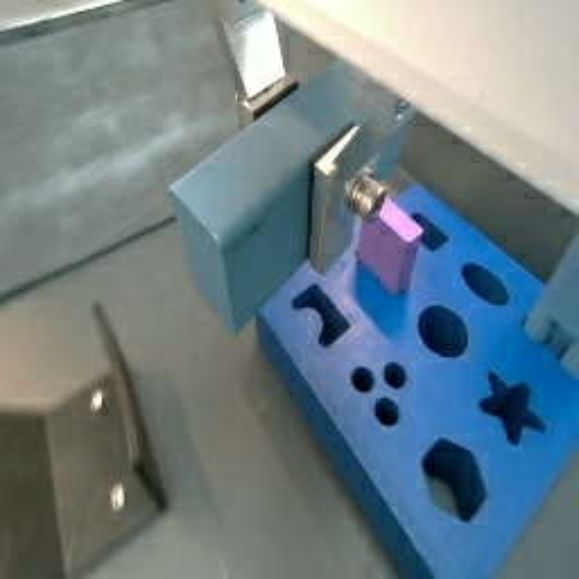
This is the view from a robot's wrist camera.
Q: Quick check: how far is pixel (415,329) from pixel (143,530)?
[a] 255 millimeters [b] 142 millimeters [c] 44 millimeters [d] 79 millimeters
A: [a]
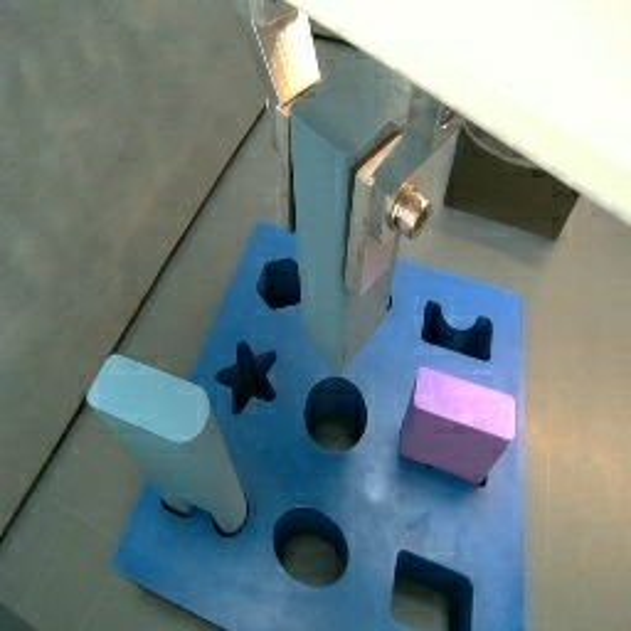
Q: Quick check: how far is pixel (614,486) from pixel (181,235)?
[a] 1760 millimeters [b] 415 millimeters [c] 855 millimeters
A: [b]
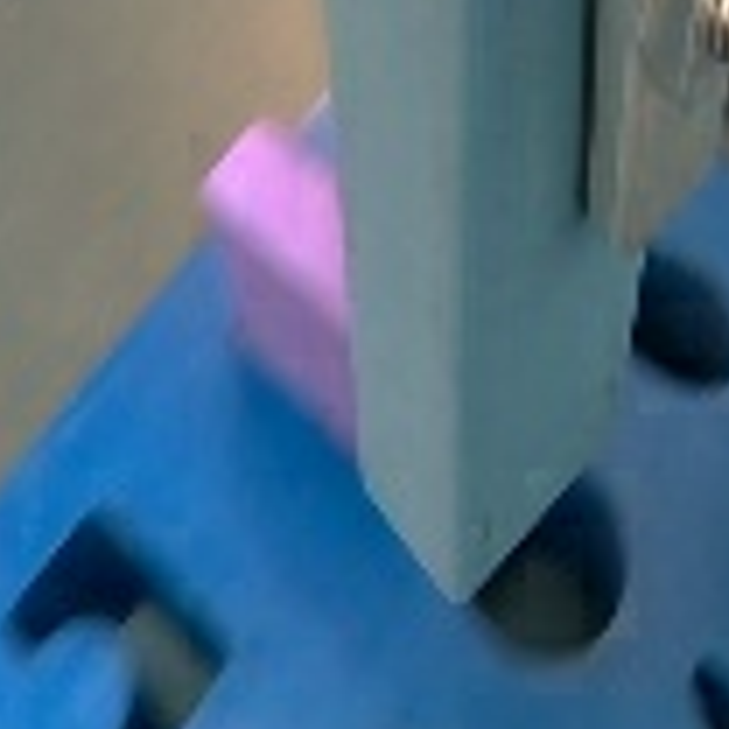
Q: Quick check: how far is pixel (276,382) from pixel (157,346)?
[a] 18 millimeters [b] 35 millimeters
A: [b]
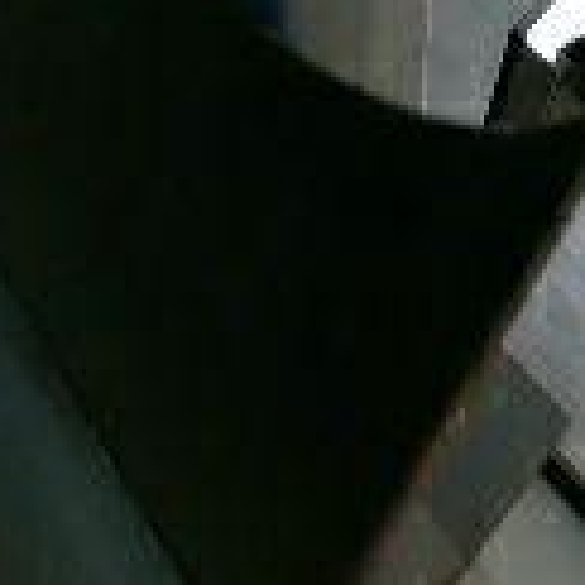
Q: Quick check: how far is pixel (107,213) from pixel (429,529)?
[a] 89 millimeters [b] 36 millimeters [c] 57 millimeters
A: [a]
